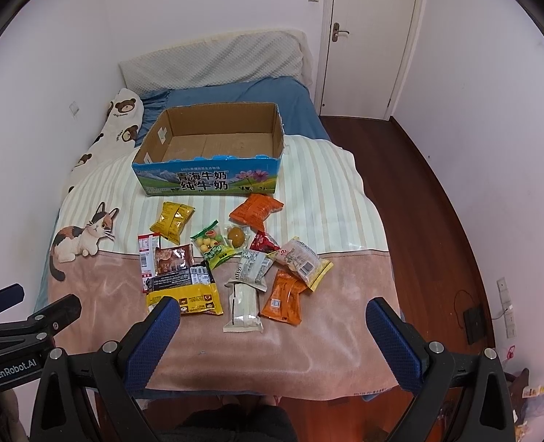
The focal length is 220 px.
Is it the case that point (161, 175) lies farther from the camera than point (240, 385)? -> Yes.
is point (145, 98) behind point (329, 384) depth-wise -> Yes.
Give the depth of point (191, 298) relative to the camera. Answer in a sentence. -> Measured from the camera, point (191, 298) is 38.3 centimetres away.
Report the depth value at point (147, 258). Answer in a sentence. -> The camera depth at point (147, 258) is 42.4 centimetres.
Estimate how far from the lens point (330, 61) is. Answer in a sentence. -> In camera coordinates, point (330, 61) has a depth of 147.0 centimetres.
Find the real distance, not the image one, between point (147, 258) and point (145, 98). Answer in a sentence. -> The vector from point (147, 258) to point (145, 98) has a length of 160.0 centimetres.
